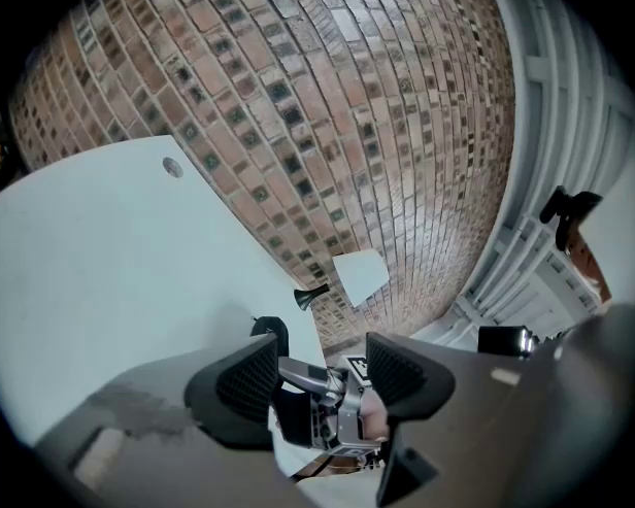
Operator: Which one is closer up, the spot at [241, 301] or the spot at [358, 194]?
Robot: spot at [241, 301]
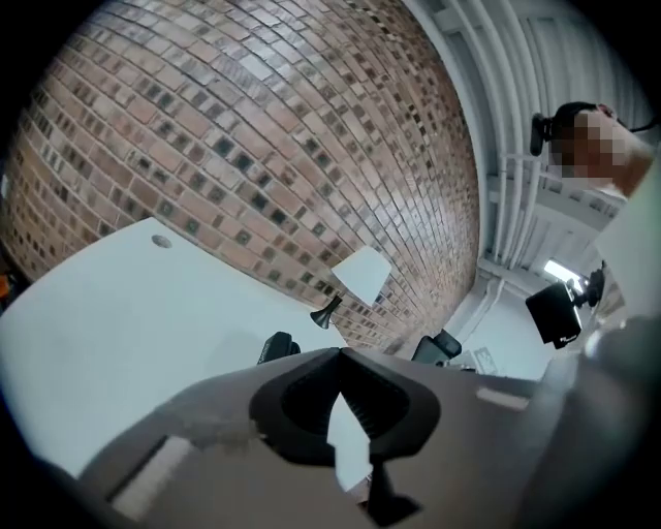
Operator: Which one is closer up, the spot at [268, 194] or the spot at [451, 223]?
Robot: spot at [268, 194]
